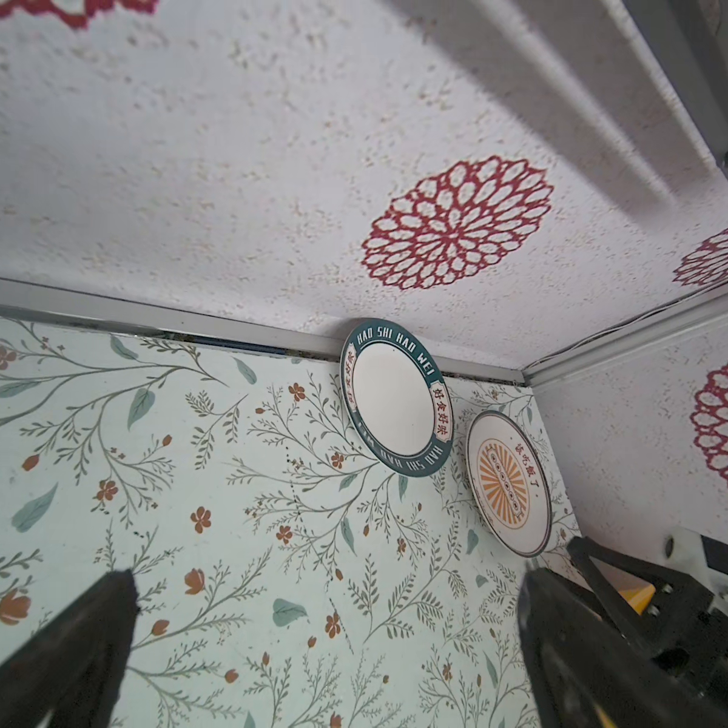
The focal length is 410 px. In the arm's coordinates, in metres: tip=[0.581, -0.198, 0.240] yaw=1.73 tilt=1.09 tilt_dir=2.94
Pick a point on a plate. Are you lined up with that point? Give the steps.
Plate: pixel (394, 383)
Going straight down, the gripper lands at: (114, 604)
Gap right in the picture ≈ 0.266 m
Gap up in the picture ≈ 0.224 m
Picture right, in the arm's axes = (cos(yaw), sin(yaw)) = (cos(1.73), sin(1.73)) = (-0.159, 0.987)
Picture up, in the arm's axes = (-sin(yaw), cos(yaw)) = (-0.987, -0.159)
Move = gap right · picture right + gap up · picture up = 0.266 · (-0.159, 0.987) + 0.224 · (-0.987, -0.159) = (-0.263, 0.227) m
Goal = tip + move = (0.581, -0.198) + (-0.263, 0.227) = (0.318, 0.029) m
Length of the move = √((-0.263)² + 0.227²) = 0.347 m
Lined up (within 0.02 m)? 0.347 ≥ 0.02, so no
